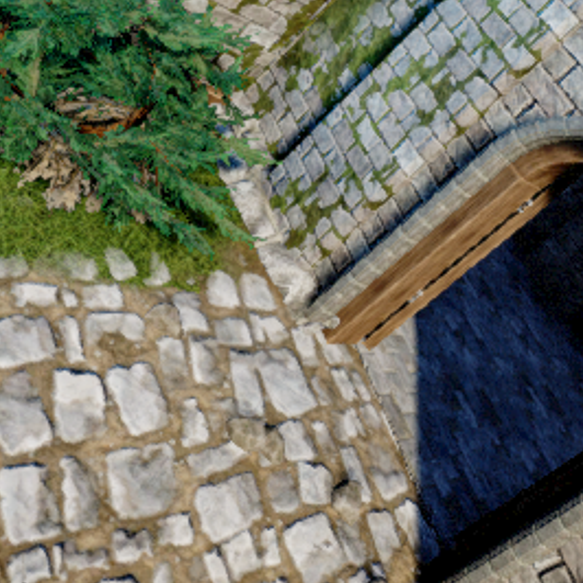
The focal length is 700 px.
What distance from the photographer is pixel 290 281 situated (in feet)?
18.9

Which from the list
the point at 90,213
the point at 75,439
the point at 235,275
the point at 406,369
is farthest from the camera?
the point at 406,369

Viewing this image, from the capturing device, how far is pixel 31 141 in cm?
384

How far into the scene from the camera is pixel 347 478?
503cm

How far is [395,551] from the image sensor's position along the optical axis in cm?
494

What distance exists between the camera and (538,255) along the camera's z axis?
32.7 feet

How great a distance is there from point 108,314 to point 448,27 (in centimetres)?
309

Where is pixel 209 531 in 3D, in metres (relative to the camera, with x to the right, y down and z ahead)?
(-0.40, 1.25, 4.32)

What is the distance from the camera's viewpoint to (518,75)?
4532 mm

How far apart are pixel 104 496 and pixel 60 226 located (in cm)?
171

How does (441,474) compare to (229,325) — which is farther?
(441,474)

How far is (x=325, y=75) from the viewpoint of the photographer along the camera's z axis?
6.07 meters

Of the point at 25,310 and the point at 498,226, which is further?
the point at 498,226

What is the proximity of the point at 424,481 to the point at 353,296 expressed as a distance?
1.44 metres

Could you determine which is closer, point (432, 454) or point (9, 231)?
point (9, 231)

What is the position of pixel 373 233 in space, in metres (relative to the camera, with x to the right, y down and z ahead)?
(0.65, -0.47, 5.42)

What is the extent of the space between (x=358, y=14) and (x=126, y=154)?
2.76m

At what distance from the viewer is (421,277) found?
5.40 m

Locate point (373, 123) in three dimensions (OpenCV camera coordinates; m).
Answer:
(0.65, -1.33, 5.36)

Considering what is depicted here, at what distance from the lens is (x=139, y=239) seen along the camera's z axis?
5.15 m

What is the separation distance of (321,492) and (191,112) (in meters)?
2.71

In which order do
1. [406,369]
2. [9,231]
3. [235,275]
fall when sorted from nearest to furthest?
[9,231], [235,275], [406,369]

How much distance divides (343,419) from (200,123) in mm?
2373
